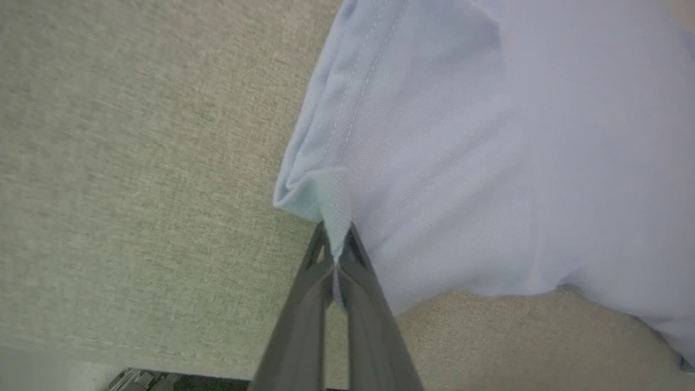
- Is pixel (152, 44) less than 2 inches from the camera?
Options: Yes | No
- No
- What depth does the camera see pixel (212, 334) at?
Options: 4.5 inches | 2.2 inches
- 4.5 inches
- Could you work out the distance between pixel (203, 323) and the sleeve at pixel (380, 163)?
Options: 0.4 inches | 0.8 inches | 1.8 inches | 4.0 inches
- 4.0 inches
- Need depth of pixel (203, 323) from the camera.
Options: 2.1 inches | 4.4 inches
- 4.4 inches
